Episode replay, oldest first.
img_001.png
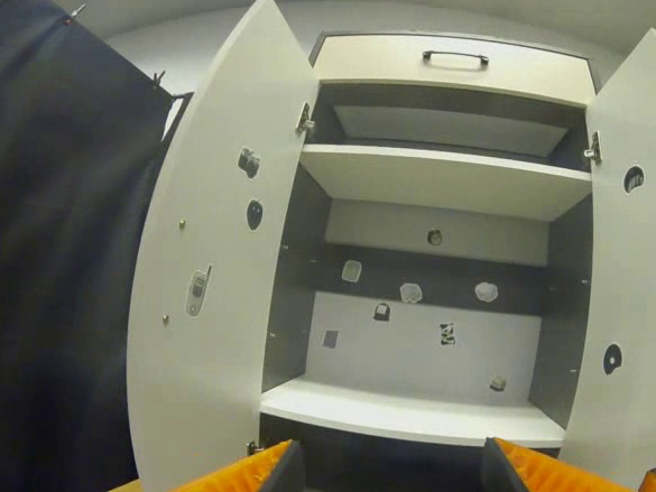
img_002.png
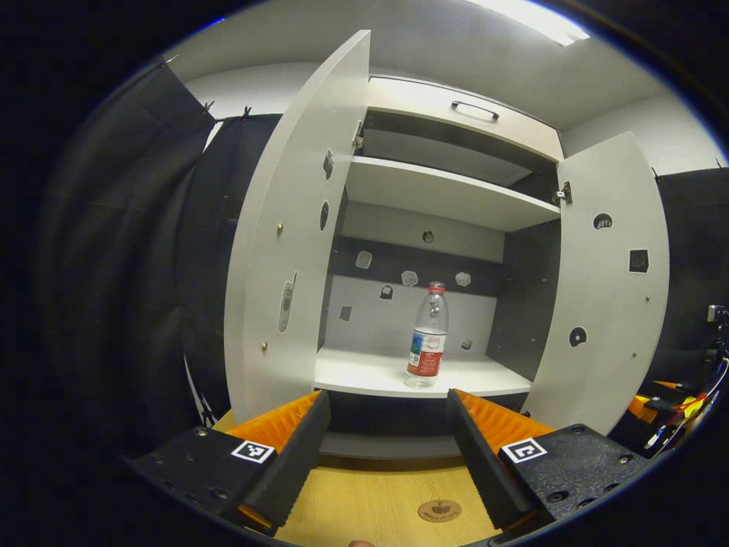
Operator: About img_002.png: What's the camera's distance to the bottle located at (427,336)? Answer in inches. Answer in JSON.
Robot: {"result_in": 15.0}
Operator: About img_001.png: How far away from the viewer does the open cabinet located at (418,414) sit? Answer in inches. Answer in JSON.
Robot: {"result_in": 19.3}
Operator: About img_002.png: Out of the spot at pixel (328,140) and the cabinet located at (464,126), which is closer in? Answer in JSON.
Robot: {"result": "spot at pixel (328,140)"}
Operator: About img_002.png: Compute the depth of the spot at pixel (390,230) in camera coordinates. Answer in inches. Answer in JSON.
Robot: {"result_in": 25.1}
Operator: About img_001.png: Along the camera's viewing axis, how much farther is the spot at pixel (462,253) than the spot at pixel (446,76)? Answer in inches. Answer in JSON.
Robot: {"result_in": 7.3}
